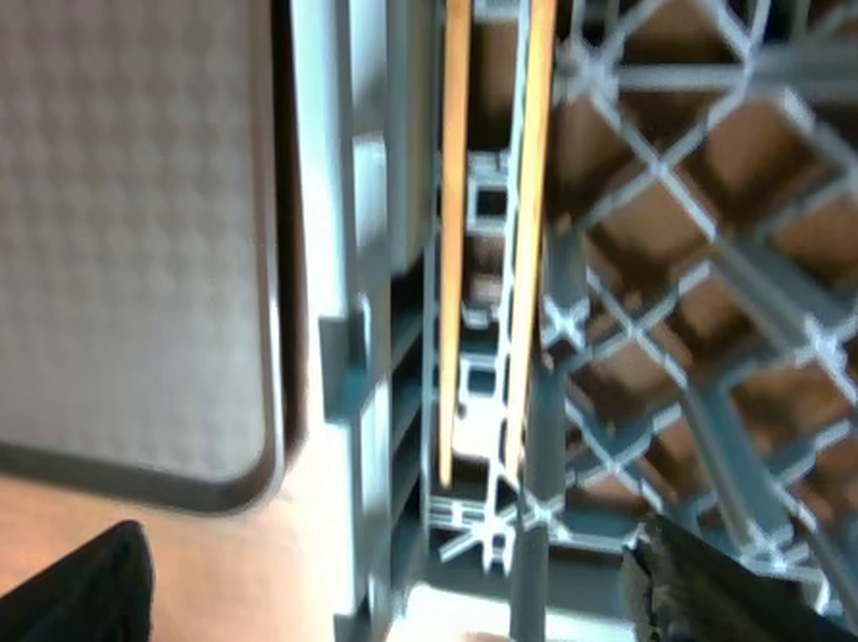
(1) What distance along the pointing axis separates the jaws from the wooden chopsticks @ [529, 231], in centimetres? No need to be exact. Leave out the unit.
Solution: 13
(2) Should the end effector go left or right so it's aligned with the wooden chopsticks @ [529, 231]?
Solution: right
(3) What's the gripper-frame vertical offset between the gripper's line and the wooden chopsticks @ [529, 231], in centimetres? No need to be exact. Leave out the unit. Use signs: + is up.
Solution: +2
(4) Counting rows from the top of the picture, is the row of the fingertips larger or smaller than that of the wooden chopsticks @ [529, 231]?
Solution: larger
